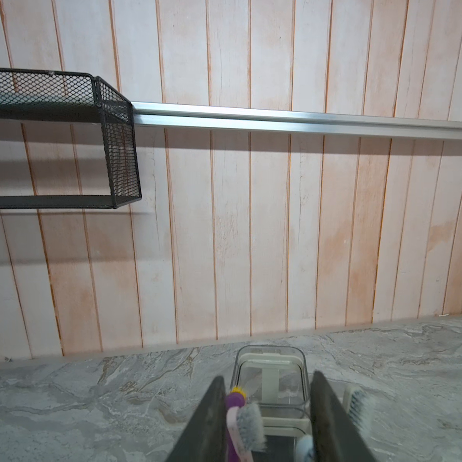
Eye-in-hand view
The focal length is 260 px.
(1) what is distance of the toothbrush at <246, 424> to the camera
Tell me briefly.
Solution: Approximately 12.5 centimeters.
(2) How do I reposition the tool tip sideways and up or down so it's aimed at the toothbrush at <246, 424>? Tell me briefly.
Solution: Roughly 1.0 centimeters left and 4.4 centimeters down.
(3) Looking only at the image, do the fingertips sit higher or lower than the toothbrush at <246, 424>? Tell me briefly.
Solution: In the image, the fingertips appear higher than the toothbrush at <246, 424>.
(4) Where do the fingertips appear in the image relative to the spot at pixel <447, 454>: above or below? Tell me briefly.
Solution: The fingertips appear above the spot at pixel <447, 454> in the image.
